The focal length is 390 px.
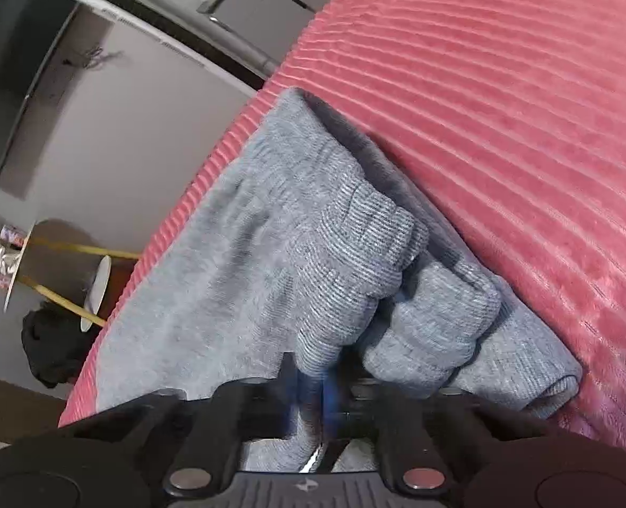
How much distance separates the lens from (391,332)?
12.3cm

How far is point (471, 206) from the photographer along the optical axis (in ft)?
0.56

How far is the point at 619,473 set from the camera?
0.159ft

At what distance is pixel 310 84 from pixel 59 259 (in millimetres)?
2084

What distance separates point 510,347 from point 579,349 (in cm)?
3.5

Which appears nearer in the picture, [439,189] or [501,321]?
[501,321]

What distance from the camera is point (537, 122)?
16.0cm

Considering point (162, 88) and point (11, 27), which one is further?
point (162, 88)

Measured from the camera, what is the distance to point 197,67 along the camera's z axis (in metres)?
1.68

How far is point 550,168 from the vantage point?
148 mm

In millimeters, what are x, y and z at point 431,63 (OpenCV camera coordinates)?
(76, -125, 235)

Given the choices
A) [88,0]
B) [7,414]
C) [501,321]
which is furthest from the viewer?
[7,414]

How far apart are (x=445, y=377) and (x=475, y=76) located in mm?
172

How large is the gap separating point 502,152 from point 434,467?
0.506 feet

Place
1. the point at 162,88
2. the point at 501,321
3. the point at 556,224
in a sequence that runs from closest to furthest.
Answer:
the point at 501,321
the point at 556,224
the point at 162,88

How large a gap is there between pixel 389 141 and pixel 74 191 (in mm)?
2003

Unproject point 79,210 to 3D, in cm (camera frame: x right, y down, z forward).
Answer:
(-120.7, -24.1, 184.2)

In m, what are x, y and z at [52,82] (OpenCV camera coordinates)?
(-1.186, -0.809, 1.456)

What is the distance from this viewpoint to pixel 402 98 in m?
0.24

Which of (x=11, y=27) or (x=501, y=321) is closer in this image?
(x=501, y=321)

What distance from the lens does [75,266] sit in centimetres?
195.6

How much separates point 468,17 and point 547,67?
90 mm

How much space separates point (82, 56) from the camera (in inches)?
57.04
